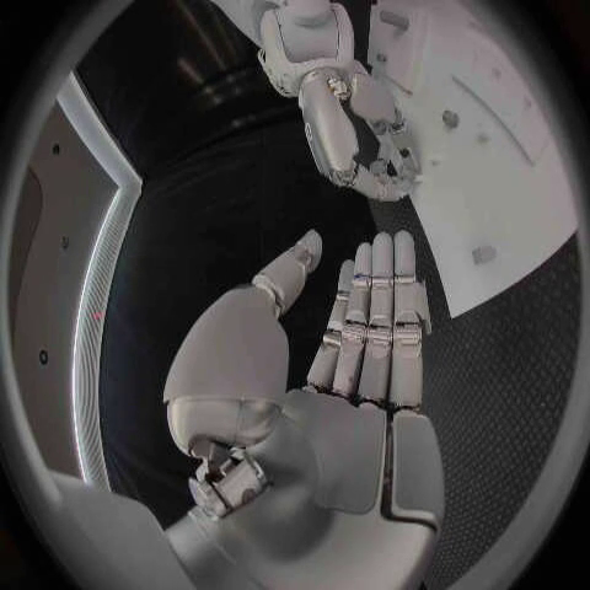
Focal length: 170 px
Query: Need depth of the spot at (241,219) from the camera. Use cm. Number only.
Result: 79.3
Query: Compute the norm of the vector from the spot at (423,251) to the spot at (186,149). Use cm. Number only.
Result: 169.8
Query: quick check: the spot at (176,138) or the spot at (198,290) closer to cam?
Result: spot at (198,290)
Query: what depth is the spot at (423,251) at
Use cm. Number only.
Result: 21.3
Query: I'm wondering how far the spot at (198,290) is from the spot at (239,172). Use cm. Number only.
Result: 64.4
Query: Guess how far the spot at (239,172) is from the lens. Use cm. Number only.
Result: 91.4
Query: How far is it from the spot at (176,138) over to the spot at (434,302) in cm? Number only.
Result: 176.7
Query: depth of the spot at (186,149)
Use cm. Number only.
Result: 103.2
